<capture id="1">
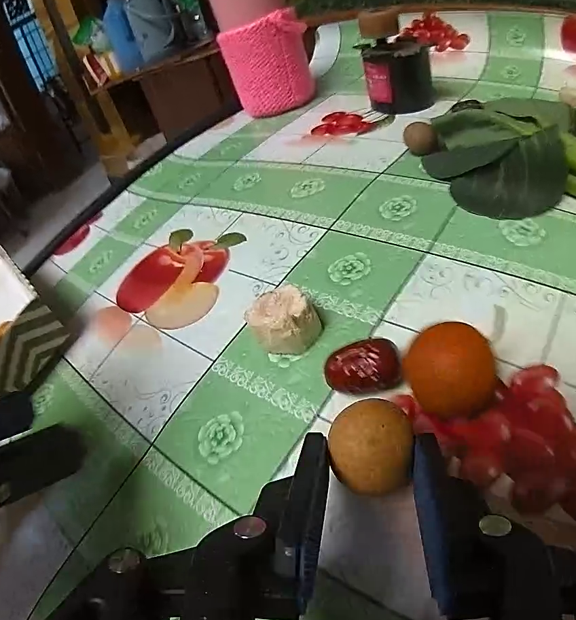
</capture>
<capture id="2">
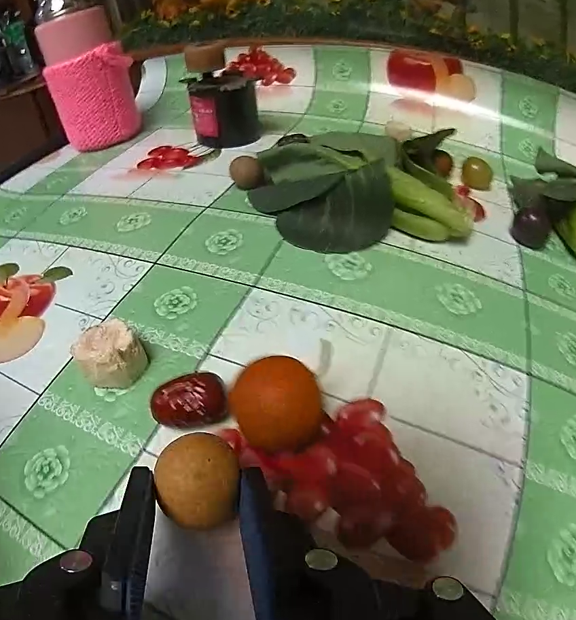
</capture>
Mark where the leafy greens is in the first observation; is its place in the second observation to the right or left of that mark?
left
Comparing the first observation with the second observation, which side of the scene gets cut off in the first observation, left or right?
right
